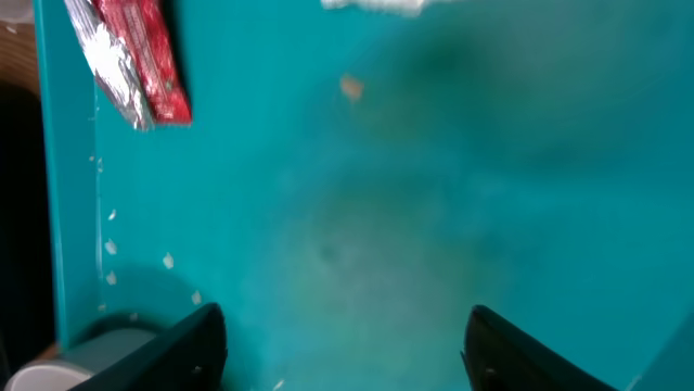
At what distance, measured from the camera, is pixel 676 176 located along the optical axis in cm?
11.9

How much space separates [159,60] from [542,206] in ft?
0.537

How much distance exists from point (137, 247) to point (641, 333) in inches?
9.52

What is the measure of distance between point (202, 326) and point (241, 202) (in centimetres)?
9.3

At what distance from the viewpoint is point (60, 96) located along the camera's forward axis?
169 millimetres

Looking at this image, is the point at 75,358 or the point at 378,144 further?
the point at 75,358

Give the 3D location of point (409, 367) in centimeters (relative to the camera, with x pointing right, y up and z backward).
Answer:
(3.2, -8.4, -16.9)

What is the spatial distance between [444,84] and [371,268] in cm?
8.4

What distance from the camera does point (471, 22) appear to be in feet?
0.400

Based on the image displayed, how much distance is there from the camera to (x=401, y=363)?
17.0cm

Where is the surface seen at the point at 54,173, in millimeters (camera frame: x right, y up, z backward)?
(-150, 11, -180)

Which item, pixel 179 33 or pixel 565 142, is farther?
pixel 179 33

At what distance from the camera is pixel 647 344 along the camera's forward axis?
13.7 cm

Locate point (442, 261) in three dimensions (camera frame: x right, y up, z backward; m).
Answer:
(0.042, -0.028, -0.150)

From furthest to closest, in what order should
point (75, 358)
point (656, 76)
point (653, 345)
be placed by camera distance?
1. point (75, 358)
2. point (653, 345)
3. point (656, 76)

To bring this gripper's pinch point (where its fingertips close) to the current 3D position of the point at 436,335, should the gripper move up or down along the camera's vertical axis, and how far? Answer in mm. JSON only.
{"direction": "down", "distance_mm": 30}

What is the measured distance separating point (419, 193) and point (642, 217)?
0.260 ft

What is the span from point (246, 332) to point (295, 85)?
134mm

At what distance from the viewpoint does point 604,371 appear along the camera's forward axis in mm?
144

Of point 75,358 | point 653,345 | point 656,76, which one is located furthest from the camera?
point 75,358

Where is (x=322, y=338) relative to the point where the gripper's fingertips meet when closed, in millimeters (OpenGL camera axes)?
(-11, -38, -84)

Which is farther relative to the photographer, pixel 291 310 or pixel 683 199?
pixel 291 310

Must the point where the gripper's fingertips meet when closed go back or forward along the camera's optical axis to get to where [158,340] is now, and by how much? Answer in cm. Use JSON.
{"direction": "back", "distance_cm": 2.3}

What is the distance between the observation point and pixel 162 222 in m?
0.186

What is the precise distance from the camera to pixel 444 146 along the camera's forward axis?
0.447 ft

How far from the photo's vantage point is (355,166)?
14.8cm

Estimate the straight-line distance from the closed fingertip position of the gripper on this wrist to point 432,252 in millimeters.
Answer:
67
